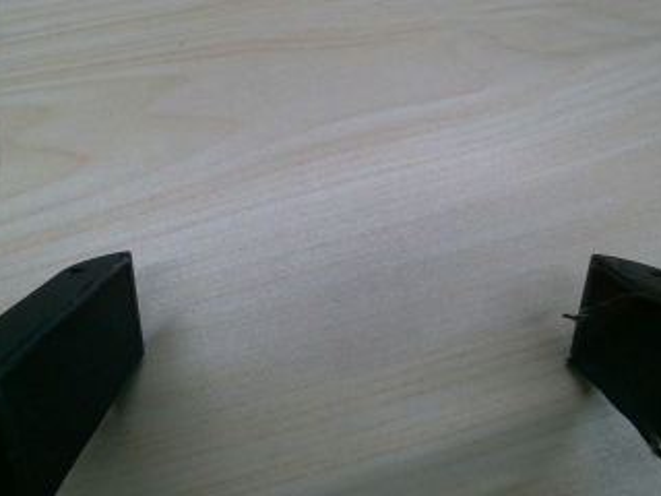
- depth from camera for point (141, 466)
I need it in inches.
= 3.5
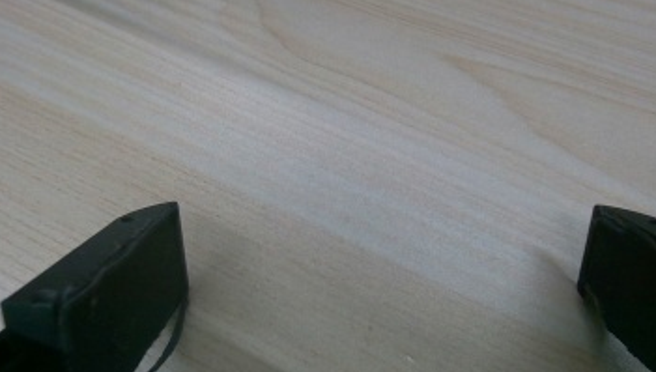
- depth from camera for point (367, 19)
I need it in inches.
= 5.4
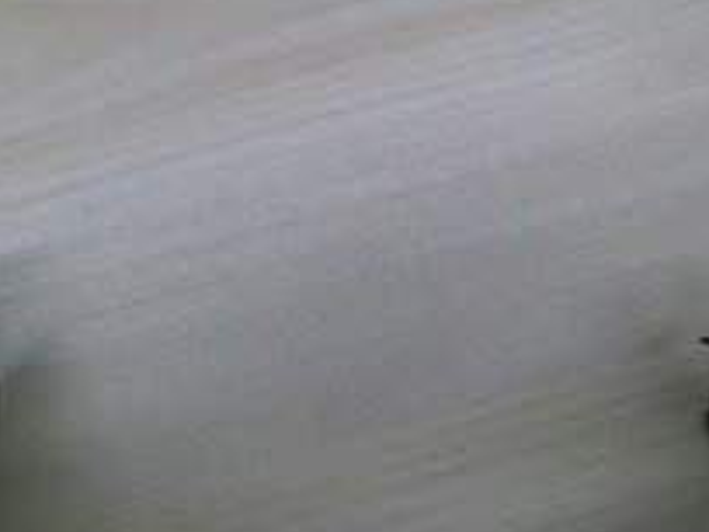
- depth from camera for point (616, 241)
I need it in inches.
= 4.5
